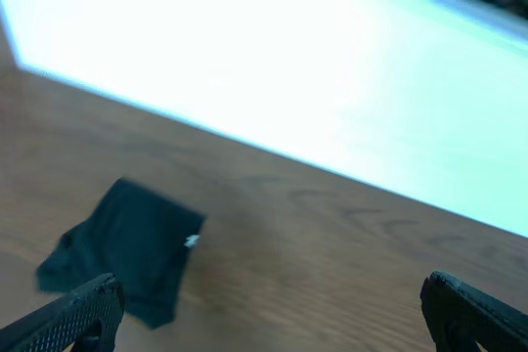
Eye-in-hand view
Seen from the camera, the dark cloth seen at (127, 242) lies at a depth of 18 inches.
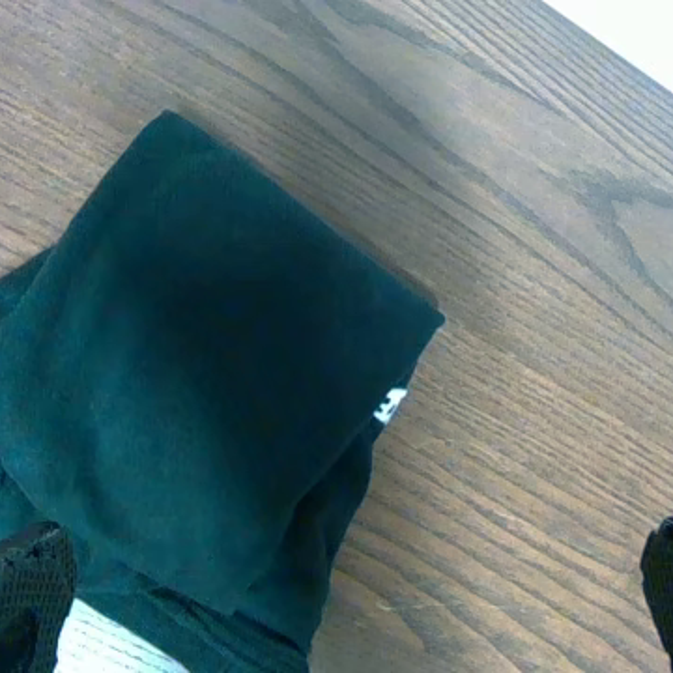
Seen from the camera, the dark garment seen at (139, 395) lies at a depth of 9 inches.
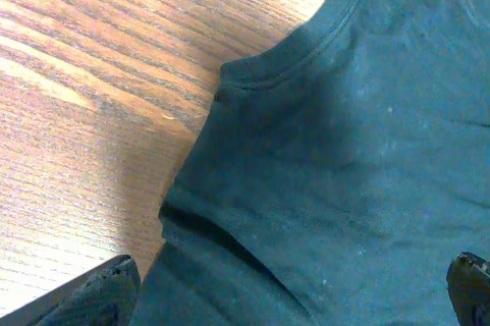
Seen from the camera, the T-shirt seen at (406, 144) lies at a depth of 10 inches.
